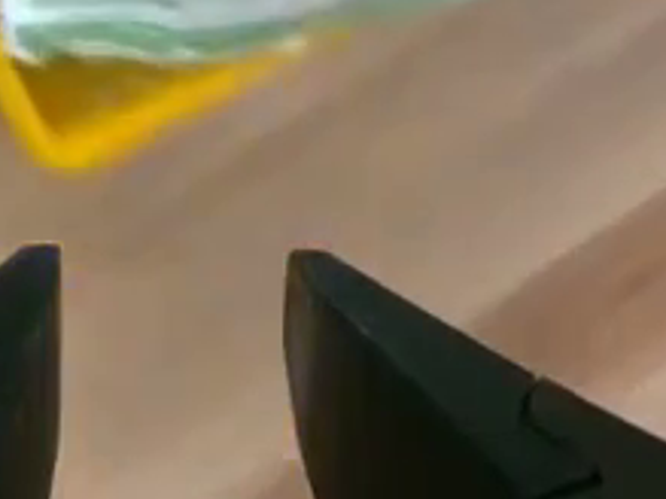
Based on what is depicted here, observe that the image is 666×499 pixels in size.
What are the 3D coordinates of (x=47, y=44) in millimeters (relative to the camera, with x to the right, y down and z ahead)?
(-48, -35, 160)

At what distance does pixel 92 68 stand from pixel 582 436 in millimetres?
120

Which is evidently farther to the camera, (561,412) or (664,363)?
(664,363)

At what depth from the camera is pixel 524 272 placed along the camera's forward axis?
10.86 inches

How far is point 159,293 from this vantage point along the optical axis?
0.230 metres

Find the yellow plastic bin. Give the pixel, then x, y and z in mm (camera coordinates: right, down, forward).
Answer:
[120,101], at (-36, -25, 165)

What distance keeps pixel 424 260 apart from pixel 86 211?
8.9 cm

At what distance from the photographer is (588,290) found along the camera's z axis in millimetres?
287

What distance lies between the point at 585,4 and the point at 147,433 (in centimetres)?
15.5

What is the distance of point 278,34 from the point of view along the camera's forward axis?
0.172 metres

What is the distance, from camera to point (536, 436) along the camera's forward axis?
0.237 ft

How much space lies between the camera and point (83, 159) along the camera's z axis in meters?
0.159

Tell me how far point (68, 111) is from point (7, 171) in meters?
0.054

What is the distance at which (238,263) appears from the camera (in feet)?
0.780

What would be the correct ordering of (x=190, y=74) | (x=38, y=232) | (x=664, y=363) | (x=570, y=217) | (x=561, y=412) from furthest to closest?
1. (x=664, y=363)
2. (x=570, y=217)
3. (x=38, y=232)
4. (x=190, y=74)
5. (x=561, y=412)

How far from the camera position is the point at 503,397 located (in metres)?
0.078

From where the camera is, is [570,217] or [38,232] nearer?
[38,232]

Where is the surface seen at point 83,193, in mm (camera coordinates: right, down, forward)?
(-56, -12, 216)
